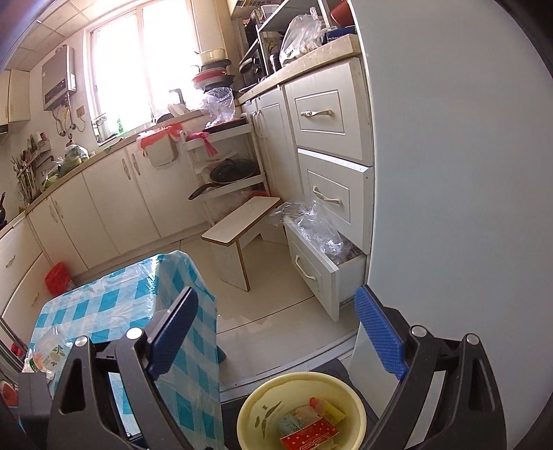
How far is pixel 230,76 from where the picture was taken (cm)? Approximately 115.2 cm.
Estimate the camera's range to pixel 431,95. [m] Approximately 0.087 m.
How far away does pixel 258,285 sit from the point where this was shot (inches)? Approximately 34.8 in.
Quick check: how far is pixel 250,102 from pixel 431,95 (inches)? Approximately 38.3 in.
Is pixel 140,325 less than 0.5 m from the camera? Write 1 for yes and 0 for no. 1
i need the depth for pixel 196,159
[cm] Approximately 105.9 cm.
